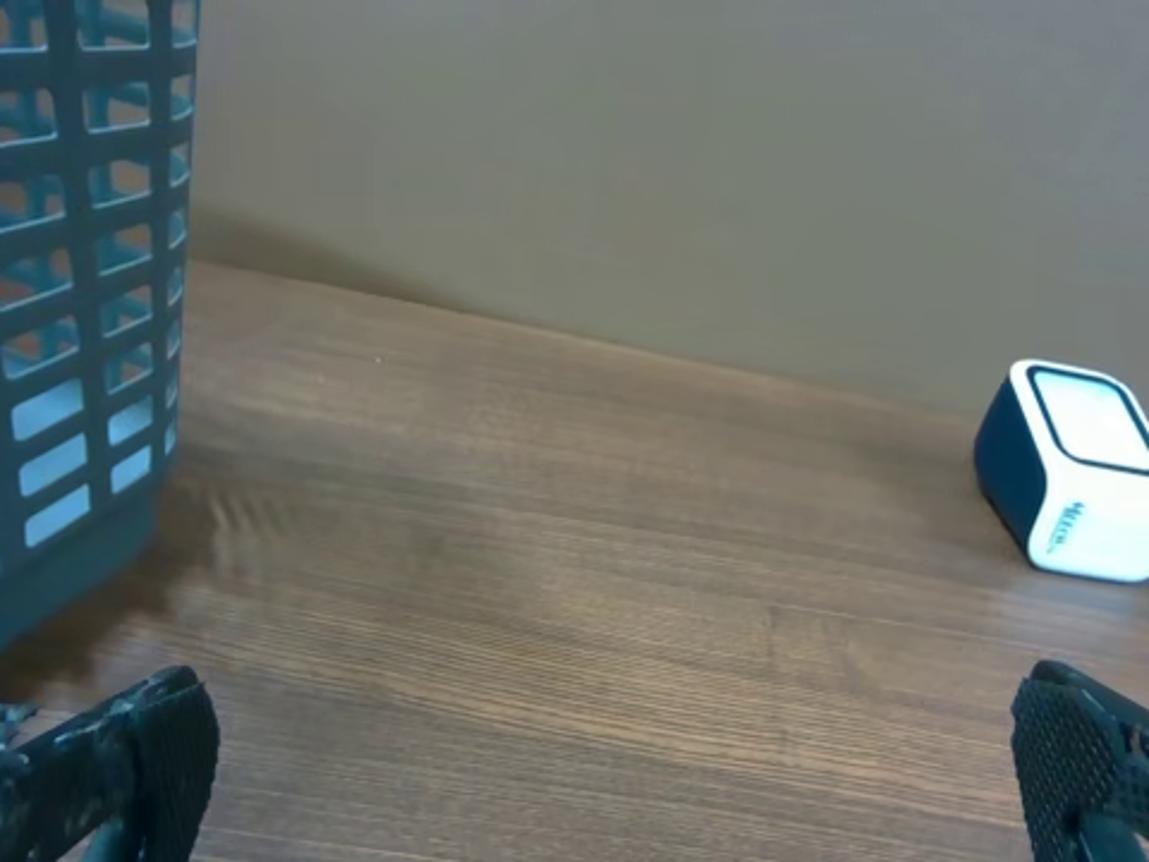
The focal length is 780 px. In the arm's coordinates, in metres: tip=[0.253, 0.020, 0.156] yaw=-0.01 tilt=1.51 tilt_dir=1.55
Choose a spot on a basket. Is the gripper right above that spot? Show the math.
Basket: at (20, 94)
Where the gripper would land: below the image
Gap right in the image ~ -0.171 m
Gap up in the image ~ 0.160 m
Image right, in the arm's axes = (cos(yaw), sin(yaw)) = (cos(-0.01), sin(-0.01)) = (1.000, -0.010)
Image up, in the arm's axes = (-sin(yaw), cos(yaw)) = (0.010, 1.000)
Move = gap right * image right + gap up * image up = -0.171 * (1.000, -0.010) + 0.160 * (0.010, 1.000) = (-0.169, 0.162) m
Target = tip + move = (0.253, 0.020) + (-0.169, 0.162) = (0.084, 0.182) m
Distance to move = sqrt((-0.169)**2 + 0.162**2) = 0.234 m
Lined up (within 0.02 m)? 0.234 >= 0.02, so no
